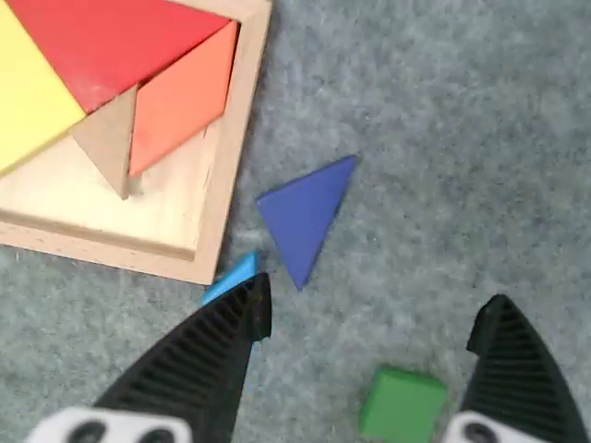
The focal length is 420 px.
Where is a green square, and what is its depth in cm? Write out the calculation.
Position in the image: (402, 404)
Endpoints: (365, 399), (439, 415)
Size in the image = sqrt((439 - 365)^2 + (415 - 399)^2) = 76 px
True size ≈ 3.7 cm
Distance from the camera = focal length * true size / size in the image = 420 * 3.7 / 76 = 20.4 cm
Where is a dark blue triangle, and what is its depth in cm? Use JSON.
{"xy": [305, 214], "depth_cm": 18.7}
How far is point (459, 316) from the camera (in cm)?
20.8
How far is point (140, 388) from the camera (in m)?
0.08
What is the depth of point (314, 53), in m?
0.18
